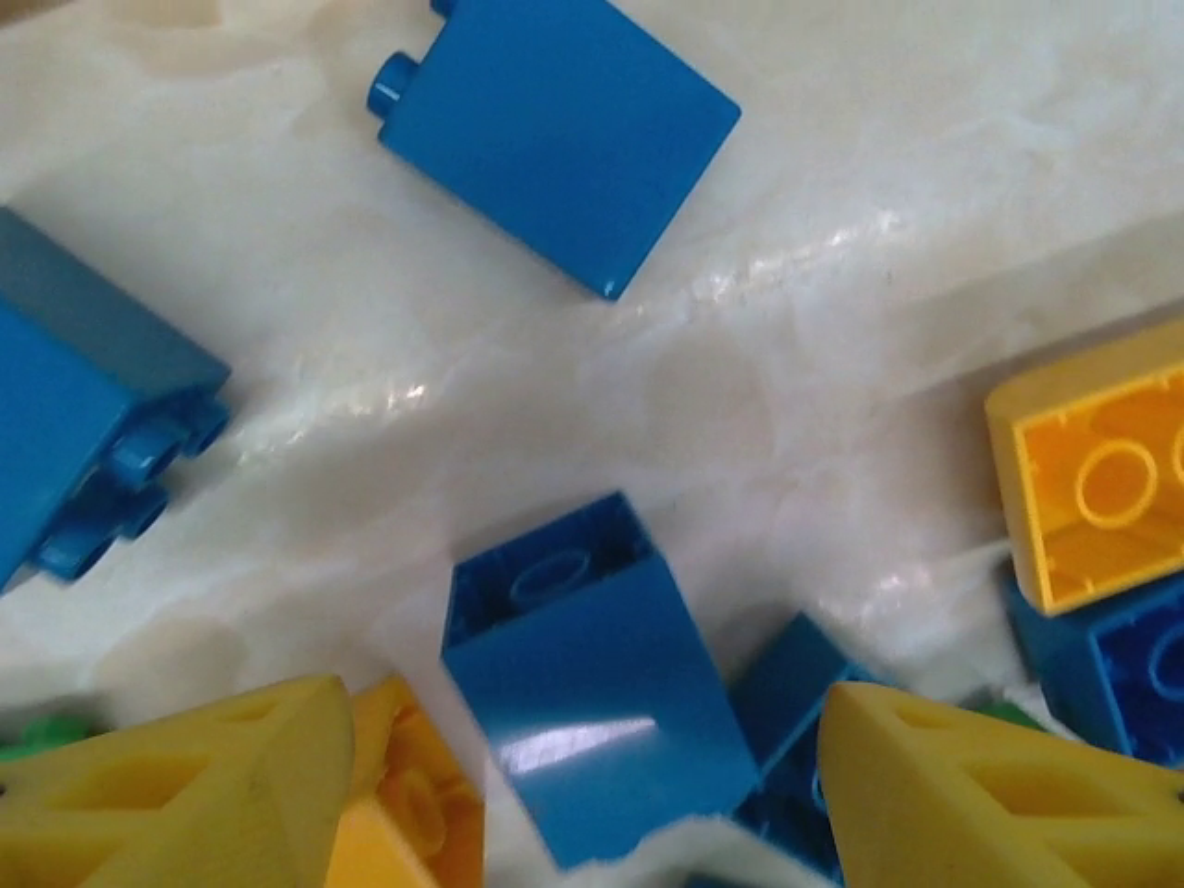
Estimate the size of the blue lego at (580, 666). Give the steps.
Real size ≈ 4.8 cm
Endpoints: (520, 537), (656, 829)
Size in the image = √((656 - 520)² + (829 - 537)²) = 322 px
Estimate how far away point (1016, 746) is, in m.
0.073
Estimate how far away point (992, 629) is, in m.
0.137
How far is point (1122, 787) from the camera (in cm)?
6.5
